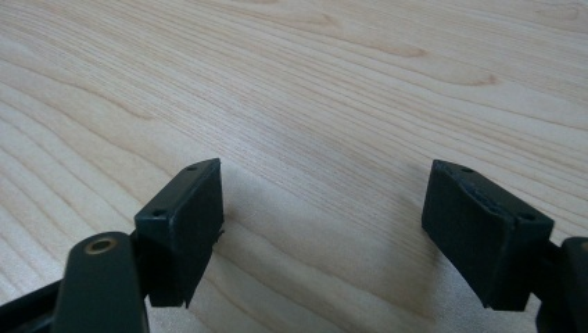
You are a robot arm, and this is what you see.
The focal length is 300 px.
The real-world distance between the point at (194, 169) and the point at (243, 104) is approximately 54 mm.
From the viewpoint of this photo, the point at (243, 114) is 127 mm away.
As for the point at (243, 104) and the point at (450, 268), the farther away is the point at (243, 104).
In camera coordinates, the point at (473, 17) has a depth of 156 mm.
